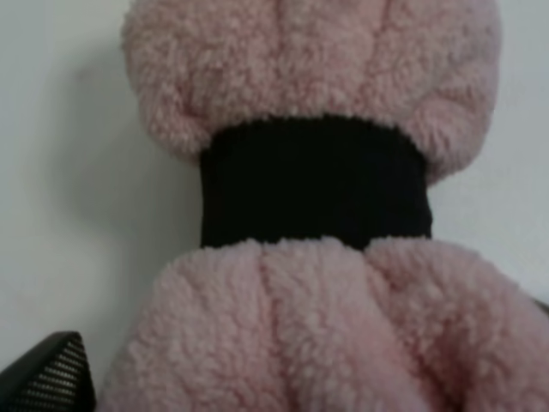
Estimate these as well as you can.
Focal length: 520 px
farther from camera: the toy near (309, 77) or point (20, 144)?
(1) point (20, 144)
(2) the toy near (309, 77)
(1)

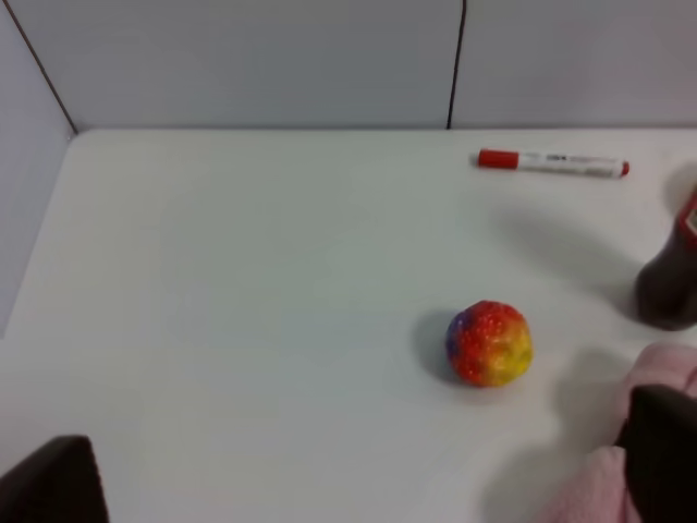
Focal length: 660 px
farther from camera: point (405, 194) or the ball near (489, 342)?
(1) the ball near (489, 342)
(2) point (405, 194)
(2)

